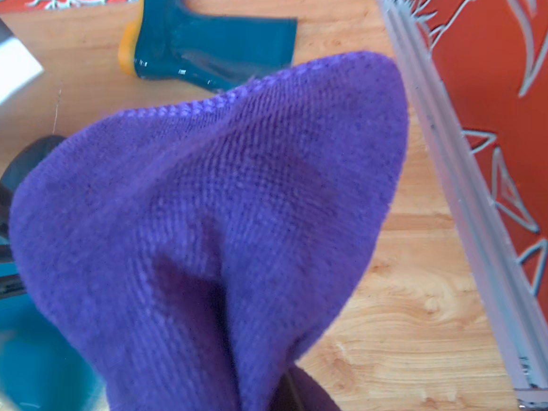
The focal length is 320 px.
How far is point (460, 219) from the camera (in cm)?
39.2
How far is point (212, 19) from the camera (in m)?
0.53
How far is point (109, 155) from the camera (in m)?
0.09
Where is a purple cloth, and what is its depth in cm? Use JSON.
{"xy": [208, 191], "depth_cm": 7.1}
